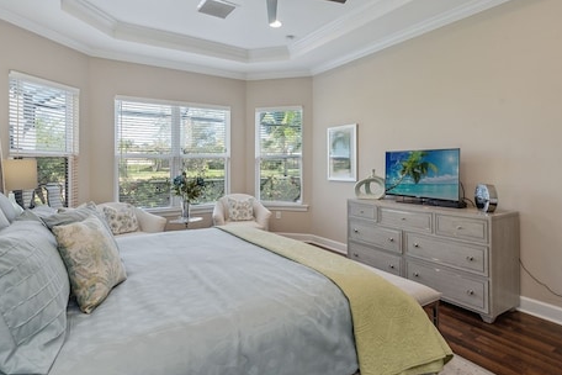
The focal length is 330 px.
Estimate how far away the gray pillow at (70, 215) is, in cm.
163.7
